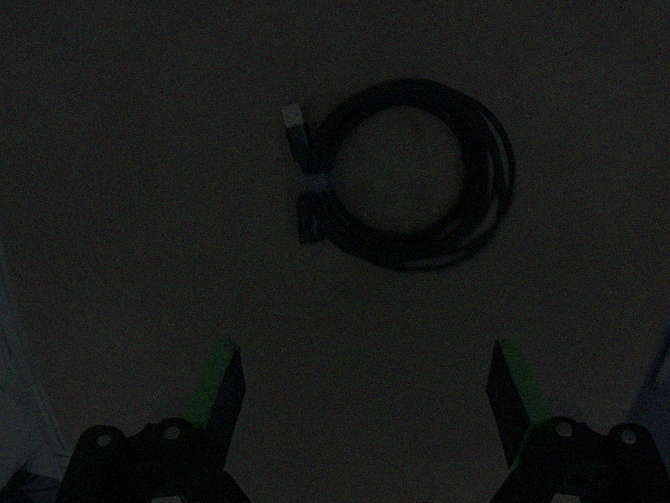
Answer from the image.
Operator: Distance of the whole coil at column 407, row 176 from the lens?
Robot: approx. 28.2cm
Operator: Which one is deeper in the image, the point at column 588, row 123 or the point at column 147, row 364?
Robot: the point at column 147, row 364
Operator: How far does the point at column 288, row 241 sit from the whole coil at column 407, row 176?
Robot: approx. 8.9cm
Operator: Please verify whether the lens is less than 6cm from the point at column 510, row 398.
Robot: nope
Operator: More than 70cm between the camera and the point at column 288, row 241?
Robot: nope
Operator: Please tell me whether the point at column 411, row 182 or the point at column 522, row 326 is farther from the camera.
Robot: the point at column 522, row 326
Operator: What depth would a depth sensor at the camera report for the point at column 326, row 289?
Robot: approx. 30.8cm
